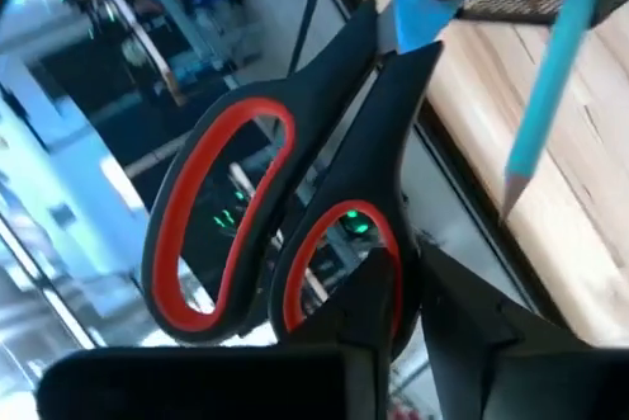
Wrist image vertical direction from the gripper axis for the scissors: up
fingertip plane to the scissors: 2.0 cm
